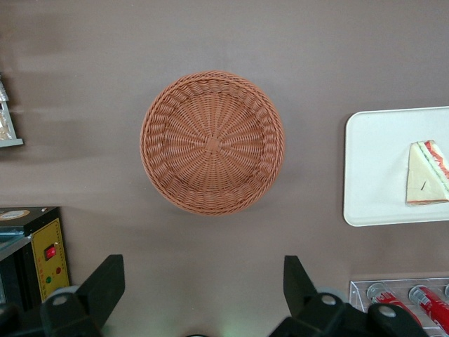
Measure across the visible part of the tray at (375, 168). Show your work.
Physical size ≈ 26.3 cm
Edges: (396, 110), (396, 222)
Size in pixels = 222 − 110 = 112 px
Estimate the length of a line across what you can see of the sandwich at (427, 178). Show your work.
Physical size ≈ 13.8 cm
Edges: (427, 140), (427, 203)
Size in pixels = 203 − 140 = 63 px
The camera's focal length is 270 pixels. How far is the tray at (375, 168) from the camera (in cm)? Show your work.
Depth = focal length × physical size ÷ size in pixels = 270 × 26.3 ÷ 112 = 63.4 cm
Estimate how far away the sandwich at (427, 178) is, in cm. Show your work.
Depth = focal length × physical size ÷ size in pixels = 270 × 13.8 ÷ 63 = 59.1 cm
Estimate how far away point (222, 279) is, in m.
0.672
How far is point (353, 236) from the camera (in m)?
0.654
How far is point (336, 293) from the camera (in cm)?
68.4
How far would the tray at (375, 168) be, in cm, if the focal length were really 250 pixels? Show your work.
Depth = focal length × physical size ÷ size in pixels = 250 × 26.3 ÷ 112 = 58.7 cm
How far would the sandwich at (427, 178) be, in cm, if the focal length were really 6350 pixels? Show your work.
Depth = focal length × physical size ÷ size in pixels = 6350 × 13.8 ÷ 63 = 1391.0 cm
